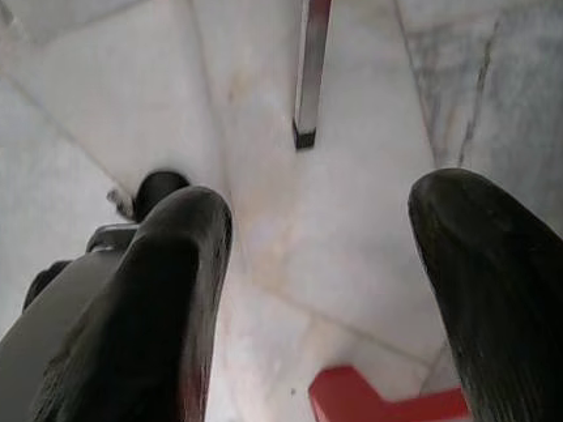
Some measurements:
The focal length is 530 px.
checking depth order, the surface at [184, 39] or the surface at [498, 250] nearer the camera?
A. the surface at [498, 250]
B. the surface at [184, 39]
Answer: A.
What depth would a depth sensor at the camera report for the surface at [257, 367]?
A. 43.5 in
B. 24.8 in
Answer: B.
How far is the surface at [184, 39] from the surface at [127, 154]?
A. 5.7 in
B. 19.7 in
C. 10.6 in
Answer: A.
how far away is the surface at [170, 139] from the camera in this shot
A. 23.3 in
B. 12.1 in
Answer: A.
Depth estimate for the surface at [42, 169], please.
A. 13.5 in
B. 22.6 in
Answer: B.
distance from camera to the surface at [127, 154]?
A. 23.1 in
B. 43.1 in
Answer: A.
